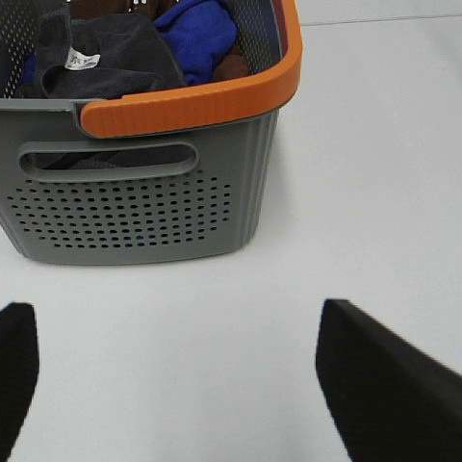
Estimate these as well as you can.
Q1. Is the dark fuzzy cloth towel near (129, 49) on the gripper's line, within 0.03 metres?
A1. no

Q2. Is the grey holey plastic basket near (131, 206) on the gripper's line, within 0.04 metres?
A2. no

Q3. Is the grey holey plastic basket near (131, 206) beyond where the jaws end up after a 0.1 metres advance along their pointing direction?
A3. yes

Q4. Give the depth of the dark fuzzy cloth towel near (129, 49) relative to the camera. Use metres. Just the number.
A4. 0.503

